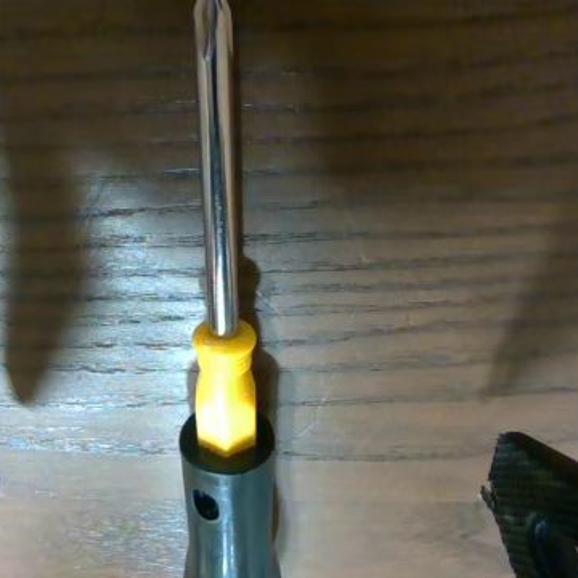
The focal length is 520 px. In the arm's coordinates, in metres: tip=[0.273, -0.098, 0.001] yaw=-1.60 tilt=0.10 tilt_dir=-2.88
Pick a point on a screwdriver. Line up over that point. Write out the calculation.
Screwdriver: at (228, 440)
Going straight down, the gripper lands at: (234, 477)
Gap right in the picture ≈ -0.001 m
Gap up in the picture ≈ 0.008 m
Picture right, in the arm's axes = (cos(yaw), sin(yaw)) = (cos(-1.60), sin(-1.60)) = (-0.029, -1.000)
Picture up, in the arm's axes = (-sin(yaw), cos(yaw)) = (1.000, -0.029)
Move = gap right × picture right + gap up × picture up = -0.001 × (-0.029, -1.000) + 0.008 × (1.000, -0.029) = (0.008, 0.001) m
New position = tip + move = (0.273, -0.098) + (0.008, 0.001) = (0.281, -0.097) m
Length of the move = √(0.008² + 0.001²) = 0.008 m
Lined up before moving (within 0.02 m)? 0.008 < 0.02, so yes
